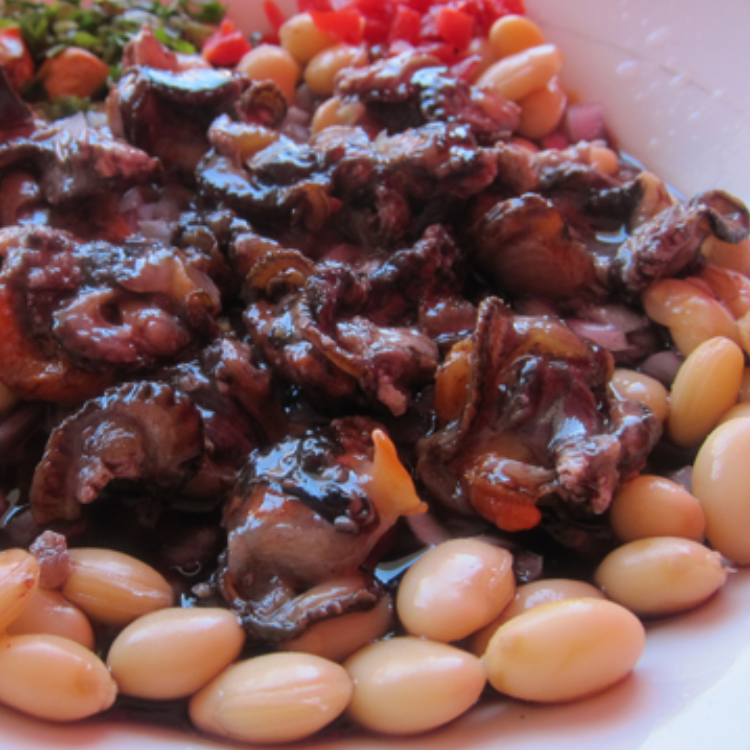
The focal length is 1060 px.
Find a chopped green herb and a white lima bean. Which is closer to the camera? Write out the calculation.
Chopped green herb: at (97, 24), depth ~ 23.2 cm
White lima bean: at (565, 650), depth ~ 12.6 cm
Compare the depths: 12.6 < 23.2
Closer: white lima bean
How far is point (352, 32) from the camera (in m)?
0.221
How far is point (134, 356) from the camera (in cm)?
15.0
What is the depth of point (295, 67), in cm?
21.6
